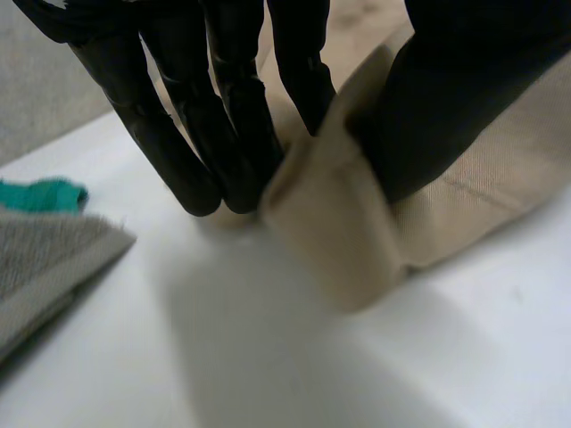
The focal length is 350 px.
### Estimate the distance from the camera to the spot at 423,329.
approx. 127mm

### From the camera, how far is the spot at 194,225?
approx. 211mm

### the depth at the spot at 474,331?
approx. 123mm

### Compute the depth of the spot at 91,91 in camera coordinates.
approx. 543mm

